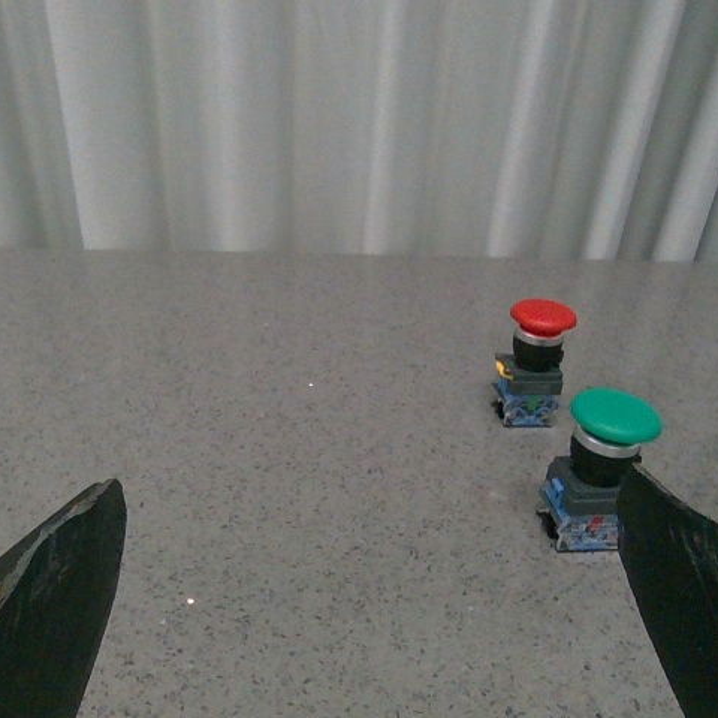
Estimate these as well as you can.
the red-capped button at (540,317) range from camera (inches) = 14.0
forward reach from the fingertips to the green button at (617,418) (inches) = 5.6
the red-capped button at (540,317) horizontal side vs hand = right
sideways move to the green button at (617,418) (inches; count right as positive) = 5.2
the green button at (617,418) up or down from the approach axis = down
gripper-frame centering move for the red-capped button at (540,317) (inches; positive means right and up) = (5.2, -3.2)
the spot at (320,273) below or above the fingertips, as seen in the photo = above
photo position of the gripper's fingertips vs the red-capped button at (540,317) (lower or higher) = lower
